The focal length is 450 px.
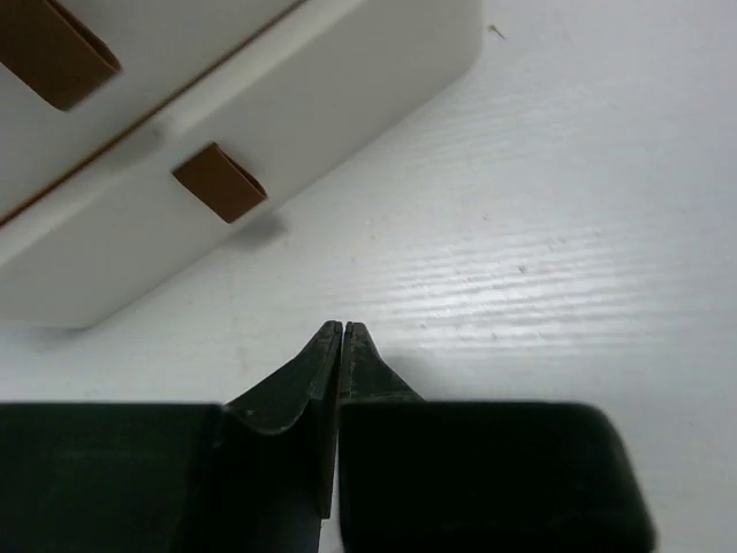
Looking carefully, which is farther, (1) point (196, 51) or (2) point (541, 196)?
(2) point (541, 196)

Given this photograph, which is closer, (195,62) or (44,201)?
(195,62)

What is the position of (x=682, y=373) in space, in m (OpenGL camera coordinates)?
(0.120, -0.035, -0.167)

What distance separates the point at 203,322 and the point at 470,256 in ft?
0.434

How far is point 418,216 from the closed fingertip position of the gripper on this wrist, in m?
0.079

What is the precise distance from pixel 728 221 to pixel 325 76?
16.6 centimetres

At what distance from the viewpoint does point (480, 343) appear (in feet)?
0.616

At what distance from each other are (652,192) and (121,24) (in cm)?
19.7

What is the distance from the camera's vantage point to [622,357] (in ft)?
0.567

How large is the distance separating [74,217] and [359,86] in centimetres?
12.7

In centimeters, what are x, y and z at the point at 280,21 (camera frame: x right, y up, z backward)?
(-2.7, 8.8, -15.2)

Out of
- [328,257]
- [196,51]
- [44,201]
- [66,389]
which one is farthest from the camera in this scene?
[66,389]

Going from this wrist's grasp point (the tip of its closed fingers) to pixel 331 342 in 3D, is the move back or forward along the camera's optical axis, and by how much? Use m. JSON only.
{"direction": "back", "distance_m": 0.030}

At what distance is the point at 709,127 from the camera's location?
180mm

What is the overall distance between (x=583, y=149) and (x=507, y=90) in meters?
0.044

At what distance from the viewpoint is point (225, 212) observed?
0.637 feet

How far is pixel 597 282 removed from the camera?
180mm

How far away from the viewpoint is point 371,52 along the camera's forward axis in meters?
0.177

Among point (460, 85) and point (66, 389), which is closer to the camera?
point (460, 85)

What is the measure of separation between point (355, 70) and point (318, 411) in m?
0.148

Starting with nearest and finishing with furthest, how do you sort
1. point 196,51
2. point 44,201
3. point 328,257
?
point 196,51 < point 44,201 < point 328,257

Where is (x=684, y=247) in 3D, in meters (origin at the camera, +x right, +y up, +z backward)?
(0.127, 0.013, -0.174)

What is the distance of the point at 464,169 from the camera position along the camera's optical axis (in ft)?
0.666

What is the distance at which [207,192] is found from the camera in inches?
7.32

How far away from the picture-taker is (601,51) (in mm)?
197

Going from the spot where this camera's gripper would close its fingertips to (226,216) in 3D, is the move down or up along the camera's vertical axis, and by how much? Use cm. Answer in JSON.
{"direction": "up", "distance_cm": 4.5}

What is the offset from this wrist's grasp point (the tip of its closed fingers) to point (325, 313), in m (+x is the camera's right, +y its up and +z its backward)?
(-0.010, 0.002, -0.059)
